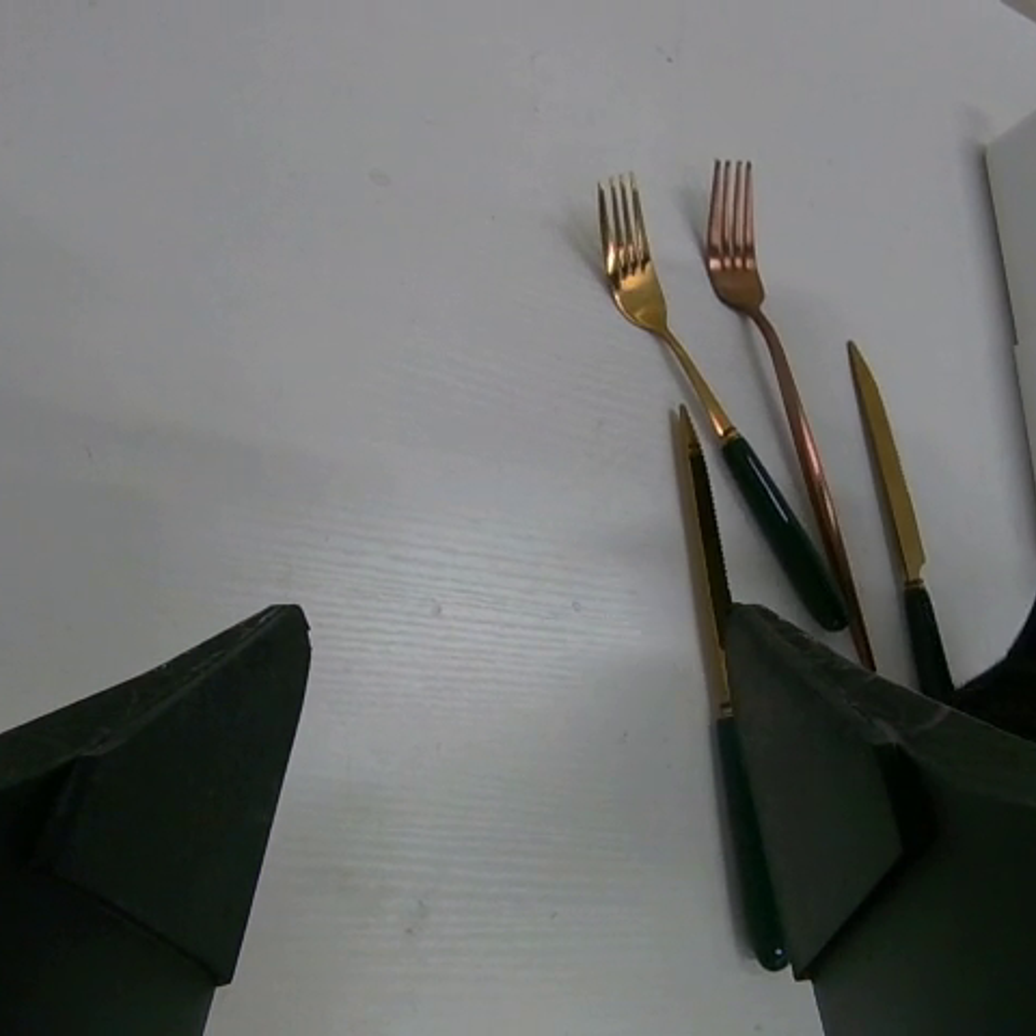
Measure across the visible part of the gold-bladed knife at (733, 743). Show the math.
Real span ≈ 19.7 cm
Edges: (681, 406), (769, 969)
Span in the image = sqrt((769 - 681)^2 + (969 - 406)^2) = 570 px
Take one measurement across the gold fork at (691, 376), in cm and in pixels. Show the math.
Real span ≈ 18.1 cm
Edges: (598, 190), (807, 609)
Span in the image = sqrt((807 - 598)^2 + (609 - 190)^2) = 468 px
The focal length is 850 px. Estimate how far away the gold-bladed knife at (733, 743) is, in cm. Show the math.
Depth = focal length * real span / span in the image = 850 * 19.7 / 570 = 29.4 cm
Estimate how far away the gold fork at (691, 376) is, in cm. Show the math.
Depth = focal length * real span / span in the image = 850 * 18.1 / 468 = 32.9 cm
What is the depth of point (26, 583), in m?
0.213
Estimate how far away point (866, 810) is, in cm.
8.4
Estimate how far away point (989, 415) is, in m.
0.412
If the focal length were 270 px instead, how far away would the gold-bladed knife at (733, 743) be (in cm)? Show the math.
Depth = focal length * real span / span in the image = 270 * 19.7 / 570 = 9.3 cm
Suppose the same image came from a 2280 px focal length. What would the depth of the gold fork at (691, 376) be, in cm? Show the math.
Depth = focal length * real span / span in the image = 2280 * 18.1 / 468 = 88.2 cm
